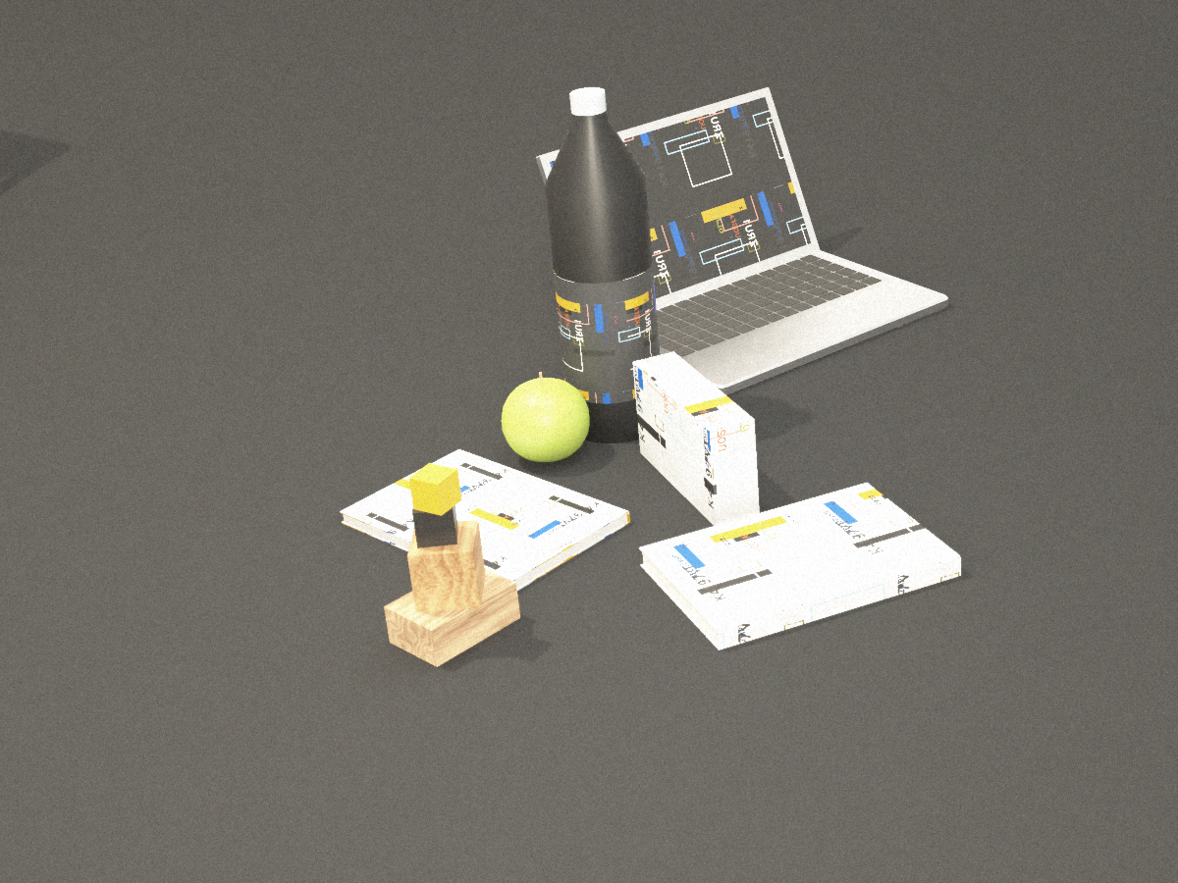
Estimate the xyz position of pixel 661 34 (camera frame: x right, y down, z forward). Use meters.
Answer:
(0.115, -0.650, 2.967)

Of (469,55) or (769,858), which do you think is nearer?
(769,858)

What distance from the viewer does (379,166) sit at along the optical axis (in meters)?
2.474

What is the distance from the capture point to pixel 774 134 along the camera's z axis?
2003 millimetres

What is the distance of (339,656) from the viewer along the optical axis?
1390 millimetres

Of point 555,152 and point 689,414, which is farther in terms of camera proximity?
point 555,152

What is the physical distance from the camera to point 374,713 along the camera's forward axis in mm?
1318

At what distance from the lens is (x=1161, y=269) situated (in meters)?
1.919

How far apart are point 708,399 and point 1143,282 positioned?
609 mm

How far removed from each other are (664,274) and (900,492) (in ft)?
1.550

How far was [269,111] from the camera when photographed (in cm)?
276.6

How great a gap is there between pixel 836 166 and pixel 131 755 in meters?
1.315

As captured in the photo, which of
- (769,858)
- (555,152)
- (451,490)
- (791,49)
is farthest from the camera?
(791,49)

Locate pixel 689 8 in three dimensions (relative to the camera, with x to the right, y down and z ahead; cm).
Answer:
(16.8, -72.6, 310.9)

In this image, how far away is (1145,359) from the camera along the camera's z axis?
1.729 meters

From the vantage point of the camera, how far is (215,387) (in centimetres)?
186.3

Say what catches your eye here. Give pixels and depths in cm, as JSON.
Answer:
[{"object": "cube", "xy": [449, 572], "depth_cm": 135.8}, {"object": "laptop", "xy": [749, 250], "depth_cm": 197.7}]

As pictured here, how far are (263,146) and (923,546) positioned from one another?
1.464m
